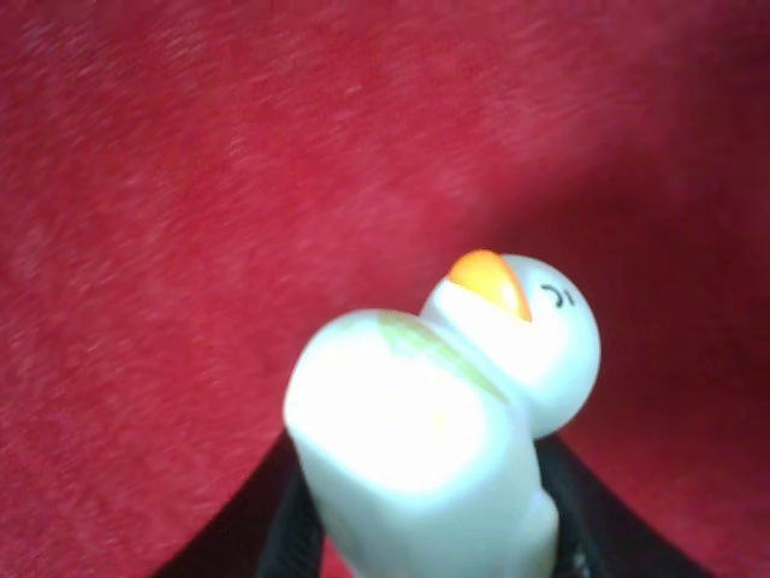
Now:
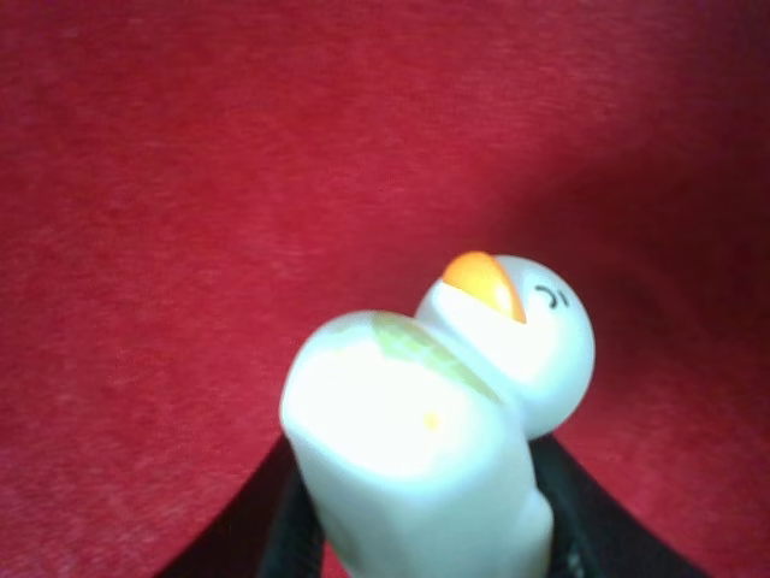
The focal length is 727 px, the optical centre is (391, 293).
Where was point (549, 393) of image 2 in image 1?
moved
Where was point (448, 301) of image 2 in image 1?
moved
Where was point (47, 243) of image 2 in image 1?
[467, 191]
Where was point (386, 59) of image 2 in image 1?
out of view
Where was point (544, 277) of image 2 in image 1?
moved
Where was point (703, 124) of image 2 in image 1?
out of view
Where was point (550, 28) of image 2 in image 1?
out of view
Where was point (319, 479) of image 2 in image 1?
moved
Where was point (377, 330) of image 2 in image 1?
moved
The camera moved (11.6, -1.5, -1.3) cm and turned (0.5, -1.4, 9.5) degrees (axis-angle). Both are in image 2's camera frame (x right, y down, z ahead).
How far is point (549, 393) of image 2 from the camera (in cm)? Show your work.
Same point in image 1: it moved, so can't triangulate
Depth by eye ≈ 10.0 cm
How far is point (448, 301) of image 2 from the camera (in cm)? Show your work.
Same point in image 1: it moved, so can't triangulate
Depth by eye ≈ 10.6 cm
